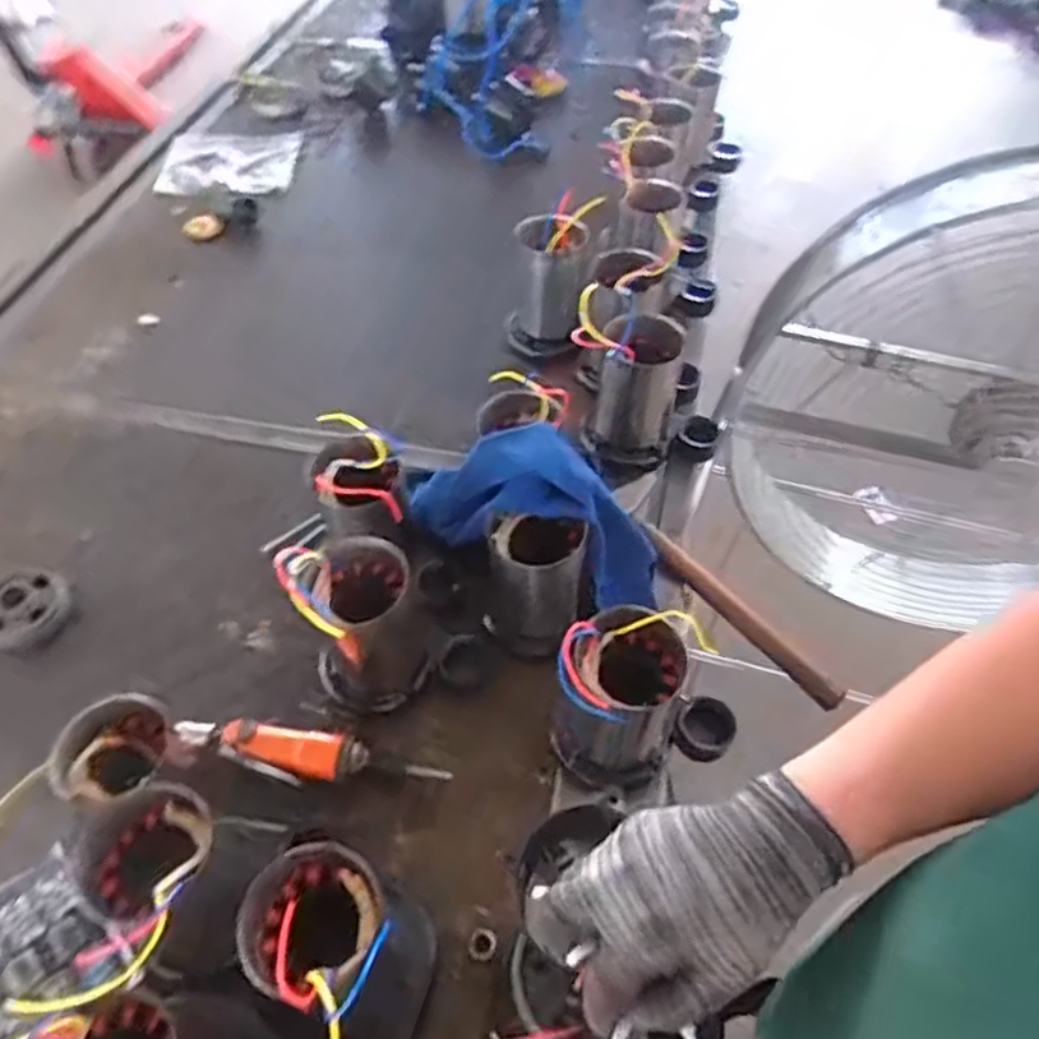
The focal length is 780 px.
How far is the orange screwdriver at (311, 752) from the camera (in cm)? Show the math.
Edges: (170, 736), (454, 777)
Physical span across the line of sight ~ 27.2 cm
Span in pixels = sqrt((454 - 170)**2 + (777 - 736)**2) = 287 px
Distance from the camera = focal length * physical span / span in pixels = 780 * 27.2 / 287 = 73.9 cm
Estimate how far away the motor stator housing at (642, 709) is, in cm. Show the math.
Edges: (551, 723), (736, 723)
Physical span across the line of sight ~ 16.4 cm
Span in pixels = 736 - 551 = 185 px
Distance from the camera = focal length * physical span / span in pixels = 780 * 16.4 / 185 = 69.1 cm
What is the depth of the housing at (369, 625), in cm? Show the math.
Edges: (375, 536), (375, 713)
Physical span across the line of sight ~ 16.9 cm
Span in pixels = 713 - 536 = 177 px
Distance from the camera = focal length * physical span / span in pixels = 780 * 16.9 / 177 = 74.5 cm
